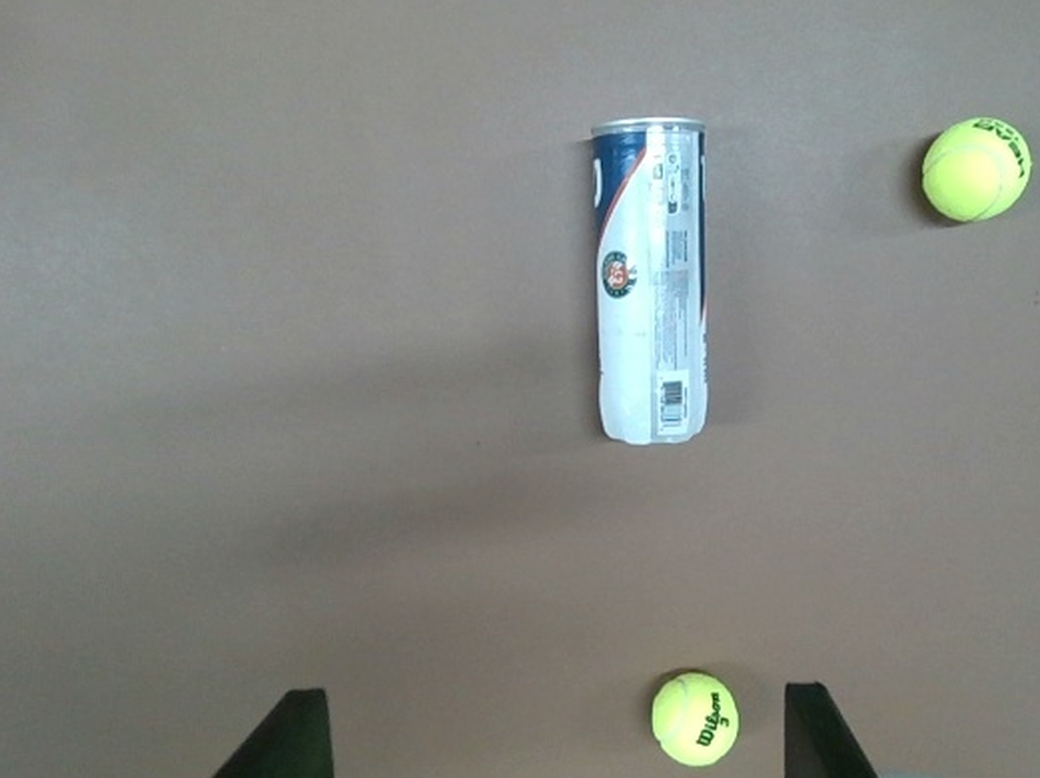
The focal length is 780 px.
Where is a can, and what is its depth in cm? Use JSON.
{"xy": [647, 158], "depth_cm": 47.3}
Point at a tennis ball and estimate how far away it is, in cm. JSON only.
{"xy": [979, 158], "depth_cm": 49.3}
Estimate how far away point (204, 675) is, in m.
0.628
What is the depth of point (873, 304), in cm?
57.0
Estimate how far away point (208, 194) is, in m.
0.544
